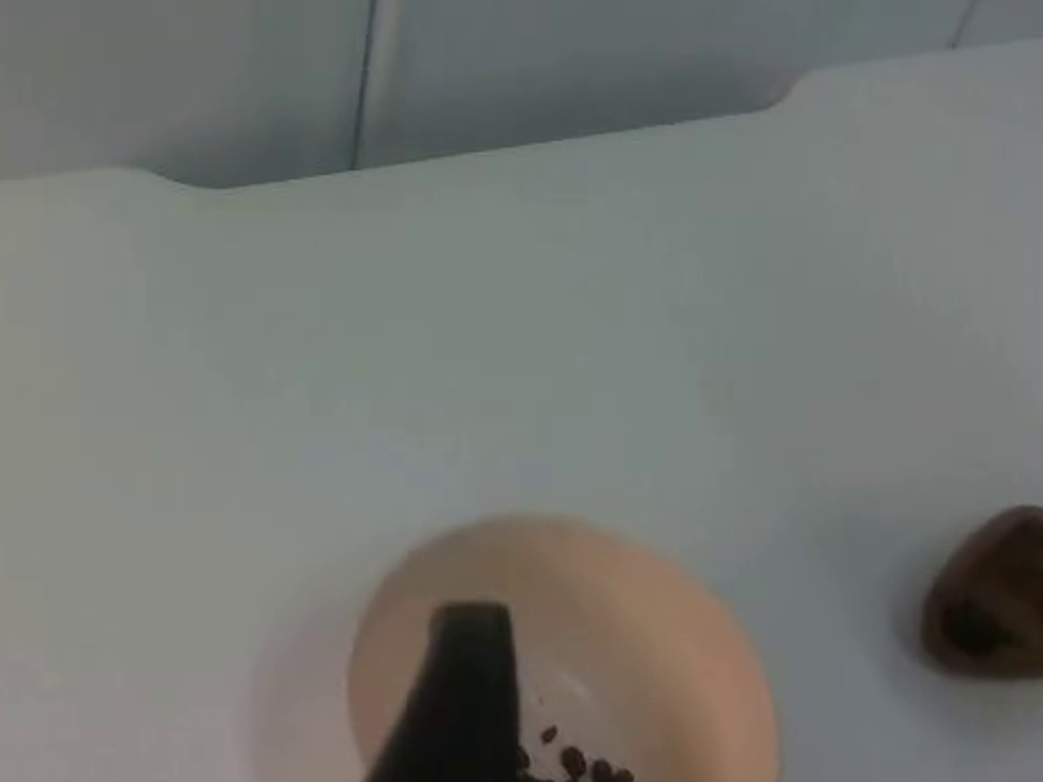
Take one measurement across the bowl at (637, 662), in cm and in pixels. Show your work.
Actual span ≈ 9.1 cm
Edge pixels: (547, 776), (615, 537)
Span in pixels = √((615 − 547)² + (776 − 537)²) = 248 px
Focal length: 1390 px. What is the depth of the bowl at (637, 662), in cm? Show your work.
Distance = focal length × actual span ÷ span in pixels = 1390 × 9.1 ÷ 248 = 51.0 cm
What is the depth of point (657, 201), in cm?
75.5
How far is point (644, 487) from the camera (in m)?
0.615
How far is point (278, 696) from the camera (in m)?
0.522
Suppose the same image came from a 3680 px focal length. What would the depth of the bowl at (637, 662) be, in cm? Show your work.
Distance = focal length × actual span ÷ span in pixels = 3680 × 9.1 ÷ 248 = 135.0 cm
